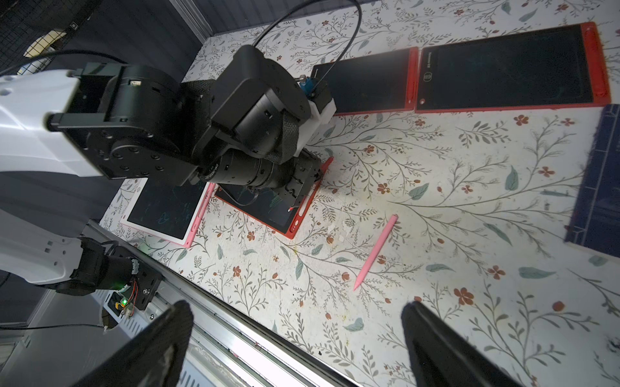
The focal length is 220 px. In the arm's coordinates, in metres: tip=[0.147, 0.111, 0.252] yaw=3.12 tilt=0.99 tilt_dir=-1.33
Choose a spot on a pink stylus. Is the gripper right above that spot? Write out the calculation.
Pink stylus: pixel (384, 235)
Where the gripper would land: (368, 311)
Offset right in the image: about 0.036 m
Offset up in the image: about 0.093 m
Image right, in the arm's axes = (cos(yaw), sin(yaw)) = (cos(3.12), sin(3.12)) = (-1.000, 0.022)
Image up, in the arm's axes = (-sin(yaw), cos(yaw)) = (-0.022, -1.000)
Move = offset right * image right + offset up * image up = 0.036 * (-1.000, 0.022) + 0.093 * (-0.022, -1.000) = (-0.038, -0.092) m
Goal = tip + move = (0.147, 0.111) + (-0.038, -0.092) = (0.109, 0.019) m
Distance to move = sqrt((-0.038)^2 + (-0.092)^2) = 0.100 m
Lined up (within 0.02 m)? 0.100 >= 0.02, so no
